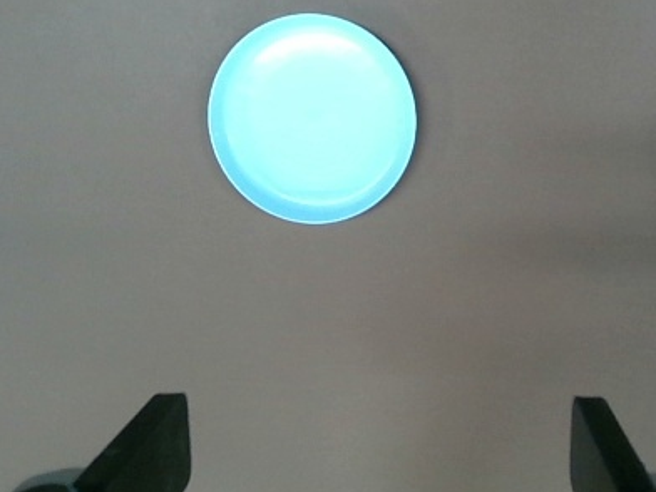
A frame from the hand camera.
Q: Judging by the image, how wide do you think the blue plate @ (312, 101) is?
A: The blue plate @ (312, 101): about 7.2 inches.
